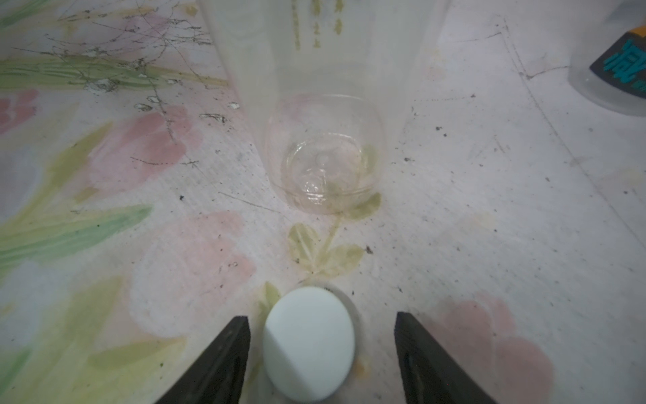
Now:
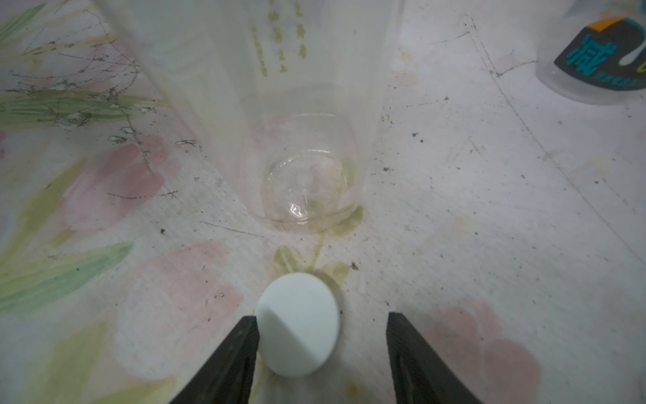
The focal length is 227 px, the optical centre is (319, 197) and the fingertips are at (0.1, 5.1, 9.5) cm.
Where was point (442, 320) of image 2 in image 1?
[455, 312]
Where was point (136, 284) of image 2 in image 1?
[153, 245]
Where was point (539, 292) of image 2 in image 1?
[558, 295]
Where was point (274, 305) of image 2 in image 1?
[286, 280]
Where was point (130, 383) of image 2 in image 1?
[141, 338]
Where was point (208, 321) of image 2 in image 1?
[220, 287]
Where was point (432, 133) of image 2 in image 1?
[456, 128]
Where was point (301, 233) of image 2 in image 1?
[318, 213]
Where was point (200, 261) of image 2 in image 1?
[216, 230]
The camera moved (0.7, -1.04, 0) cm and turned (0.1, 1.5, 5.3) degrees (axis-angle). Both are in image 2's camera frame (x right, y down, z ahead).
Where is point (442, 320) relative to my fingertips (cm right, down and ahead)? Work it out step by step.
Match in image 1: (455, 312)
Lens distortion: small
Corrected for the turn = (455, 312) rotated by (-0.1, -1.5, -5.3) degrees = (457, 298)
Parallax in y = 298 - 320 = -22 px
Pixels from centre = 298 - 197 = 101 px
Depth = (focal length * move down - pixels from centre * move ahead) / parallax = (227 * (-1.04) - 101 * 0) / (-22) = (-236.08 - 0) / (-22) = -236.08 / (-22) = 10.7 cm
Right of the camera: about 5.8 cm
Down from the camera: about 5.4 cm
From the fingertips = (right, down, depth) - fingertips = (5.8, 5.4, 10.7) - (0.1, 5.1, 9.5) = (5.7, 0.3, 1.2) cm
Would closing now pinch that exact spot? no
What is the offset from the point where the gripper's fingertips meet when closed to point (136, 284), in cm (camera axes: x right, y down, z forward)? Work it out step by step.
Match in image 1: (153, 245)
Lens distortion: small, but non-square pixels can throw off triangulation
Estimated depth: about 12.2 cm
Right of the camera: about -9.9 cm
Down from the camera: about 4.4 cm
From the fingertips = (right, down, depth) - fingertips = (-9.9, 4.4, 12.2) - (0.1, 5.1, 9.5) = (-10.0, -0.7, 2.7) cm
Would closing now pinch that exact spot? no
